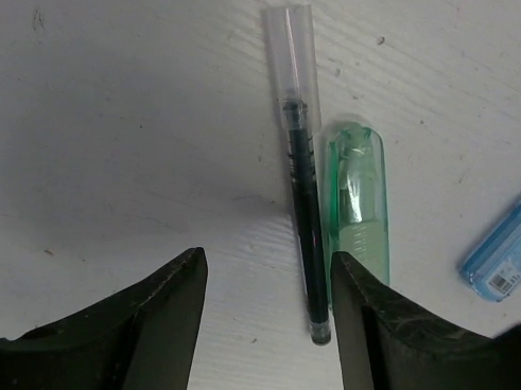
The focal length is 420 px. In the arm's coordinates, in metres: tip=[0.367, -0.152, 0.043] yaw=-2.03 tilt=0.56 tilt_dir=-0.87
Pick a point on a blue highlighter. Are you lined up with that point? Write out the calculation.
Blue highlighter: at (519, 241)
Where the gripper would land: (255, 234)
Gap right in the image ≈ 0.115 m
Gap up in the image ≈ -0.008 m
Image right, in the arm's axes = (cos(yaw), sin(yaw)) = (cos(-2.03), sin(-2.03)) = (-0.443, -0.896)
Image up, in the arm's axes = (-sin(yaw), cos(yaw)) = (0.896, -0.443)
Move = gap right × image right + gap up × image up = 0.115 × (-0.443, -0.896) + (-0.008) × (0.896, -0.443) = (-0.058, -0.099) m
New position = tip + move = (0.367, -0.152) + (-0.058, -0.099) = (0.309, -0.251) m
Distance to move = √((-0.058)² + (-0.099)²) = 0.115 m
Lined up (within 0.02 m)? 0.115 ≥ 0.02, so no
